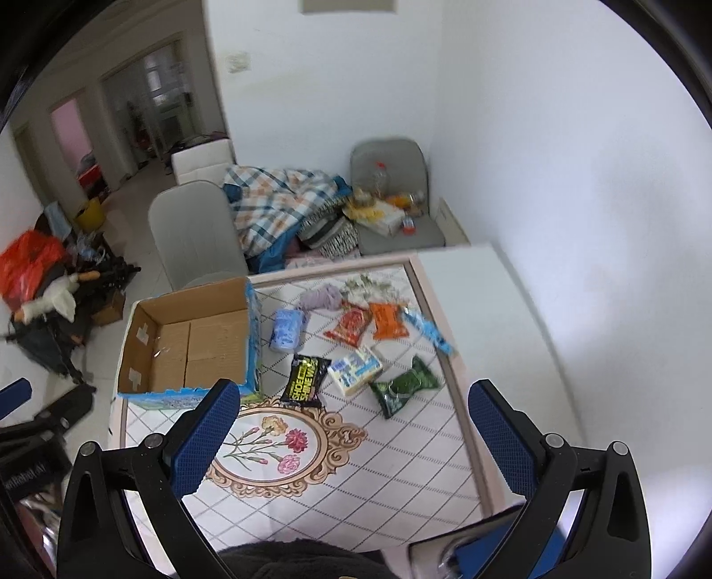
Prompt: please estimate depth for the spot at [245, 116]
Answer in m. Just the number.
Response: 0.964

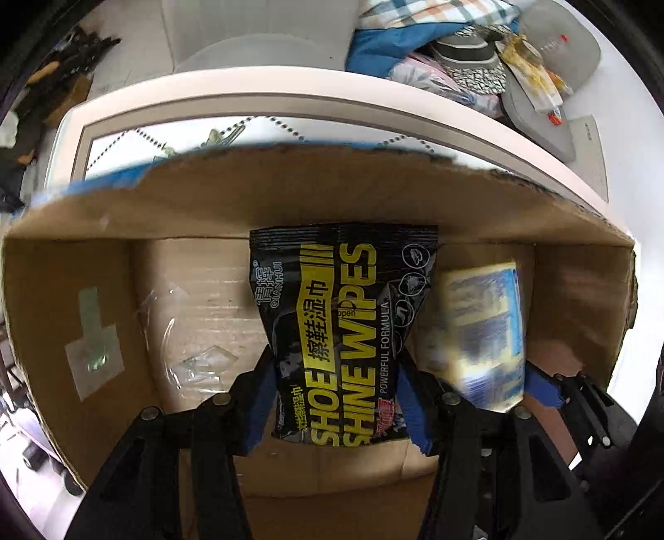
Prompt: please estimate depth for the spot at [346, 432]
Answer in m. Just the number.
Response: 0.107

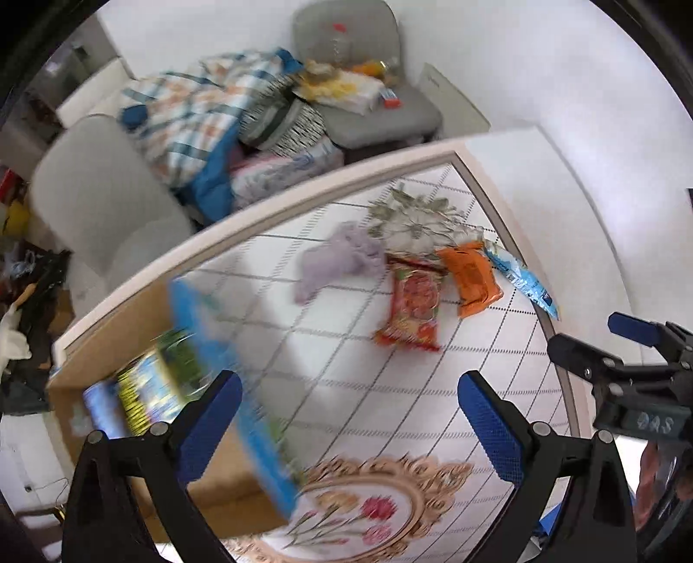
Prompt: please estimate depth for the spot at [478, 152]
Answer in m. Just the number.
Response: 0.362

